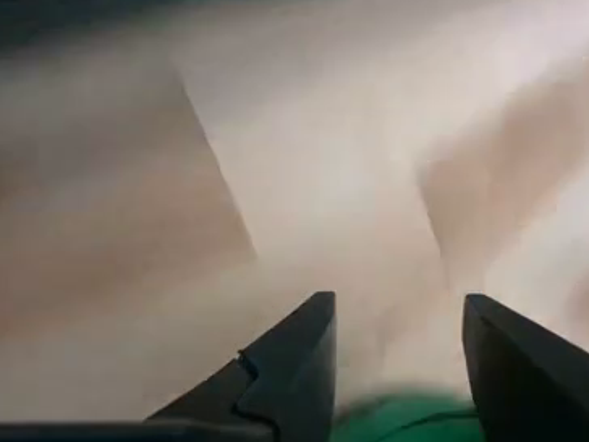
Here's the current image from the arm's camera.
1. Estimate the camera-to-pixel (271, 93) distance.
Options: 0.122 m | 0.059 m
0.122 m
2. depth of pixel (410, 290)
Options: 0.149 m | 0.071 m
0.149 m
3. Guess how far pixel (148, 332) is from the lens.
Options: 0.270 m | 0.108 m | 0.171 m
0.108 m
